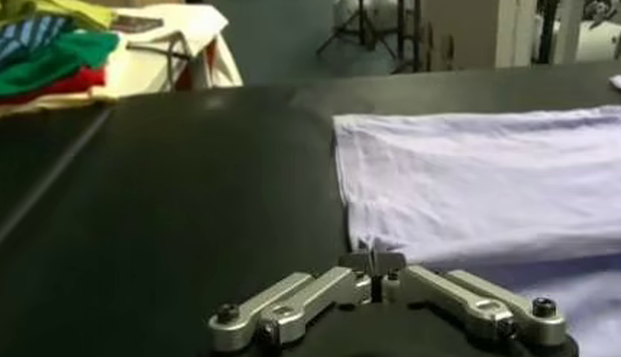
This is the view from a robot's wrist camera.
For this image, is the camera closer to point (123, 146) or not, when compared with point (607, 46)? Answer: yep
distance from camera to point (184, 244)? No need to be exact. Spell it out. Answer: thirty-five centimetres
What is the depth value of point (251, 70)? No need to be exact. Spell it out. Answer: three hundred thirteen centimetres
Quick one: depth of point (430, 226)? No need to be exact. Spell it out. Answer: thirty-four centimetres
What depth does the camera see point (291, 71) at? No need to be exact. Spell it out. Answer: three hundred five centimetres
